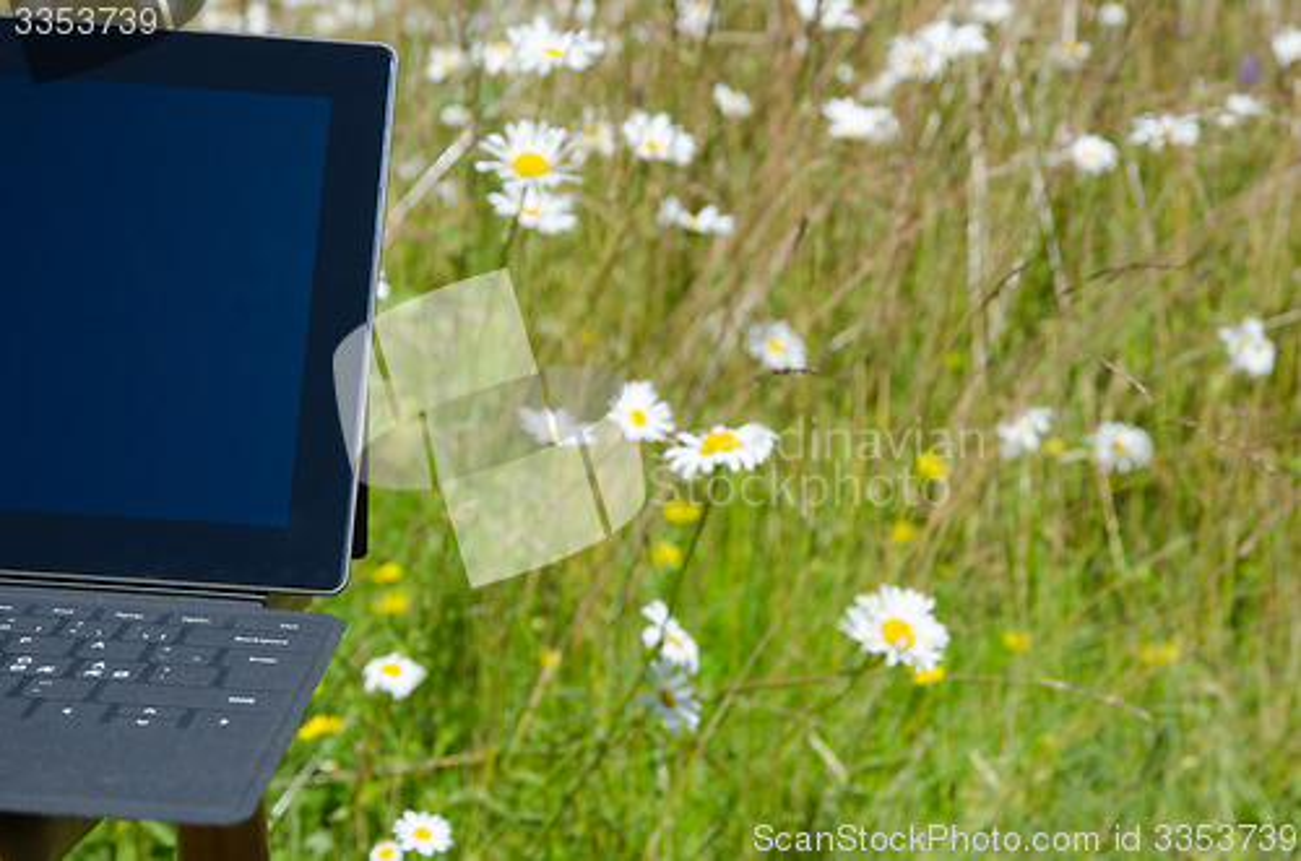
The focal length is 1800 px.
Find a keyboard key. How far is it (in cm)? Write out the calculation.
Pixel: (186, 698)
Opposite edges: (100, 693), (282, 701)
Apparent size = sqrt((282 - 100)**2 + (701 - 693)**2) = 182 px
Actual size ~ 5.2 cm
Depth = focal length * actual size / apparent size = 1800 * 5.2 / 182 = 51.4 cm
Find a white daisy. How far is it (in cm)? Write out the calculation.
Pixel: (896, 628)
Opposite edges: (849, 607), (945, 646)
Apparent size = sqrt((945 - 849)**2 + (646 - 607)**2) = 104 px
Actual size ~ 4.4 cm
Depth = focal length * actual size / apparent size = 1800 * 4.4 / 104 = 76.2 cm
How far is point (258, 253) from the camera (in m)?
0.568
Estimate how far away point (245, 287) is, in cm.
56.9
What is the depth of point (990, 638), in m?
1.024
